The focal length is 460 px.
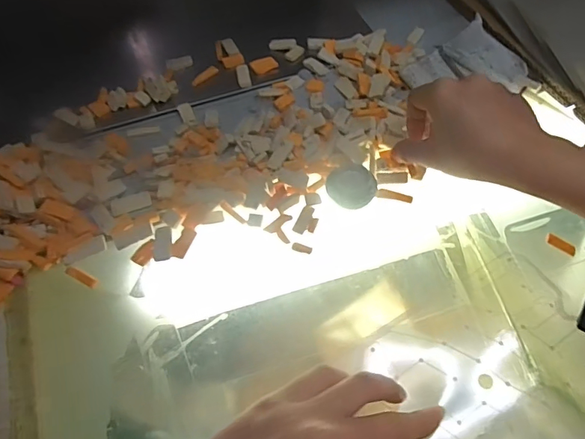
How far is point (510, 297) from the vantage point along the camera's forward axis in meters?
0.304

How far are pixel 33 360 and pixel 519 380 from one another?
299 millimetres

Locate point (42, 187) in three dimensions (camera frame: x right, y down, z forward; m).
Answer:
(-0.183, -0.024, 0.355)

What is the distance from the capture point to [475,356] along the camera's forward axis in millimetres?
283

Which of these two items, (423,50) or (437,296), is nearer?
(437,296)

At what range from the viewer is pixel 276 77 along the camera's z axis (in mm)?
434

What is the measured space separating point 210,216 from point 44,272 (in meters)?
0.116

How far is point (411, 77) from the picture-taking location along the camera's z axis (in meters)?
0.403

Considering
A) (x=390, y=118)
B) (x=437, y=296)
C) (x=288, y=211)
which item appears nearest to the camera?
(x=437, y=296)

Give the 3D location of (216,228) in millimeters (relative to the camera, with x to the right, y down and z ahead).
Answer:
(-54, 6, 340)

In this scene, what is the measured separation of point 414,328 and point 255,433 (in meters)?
0.130

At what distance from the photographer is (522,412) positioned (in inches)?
10.29

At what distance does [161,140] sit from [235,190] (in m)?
0.087

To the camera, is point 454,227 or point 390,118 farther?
point 390,118

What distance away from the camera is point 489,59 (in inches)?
16.69

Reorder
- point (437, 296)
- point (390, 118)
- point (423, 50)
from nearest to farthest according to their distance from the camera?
point (437, 296) < point (390, 118) < point (423, 50)

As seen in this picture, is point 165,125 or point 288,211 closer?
point 288,211

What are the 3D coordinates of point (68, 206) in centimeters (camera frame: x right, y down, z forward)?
(-16.2, -1.0, 35.1)

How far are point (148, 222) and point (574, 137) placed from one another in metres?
0.364

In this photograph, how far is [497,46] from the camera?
1.418 feet

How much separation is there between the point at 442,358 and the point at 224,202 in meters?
0.185

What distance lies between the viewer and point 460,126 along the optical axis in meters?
0.293

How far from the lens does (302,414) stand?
8.34 inches
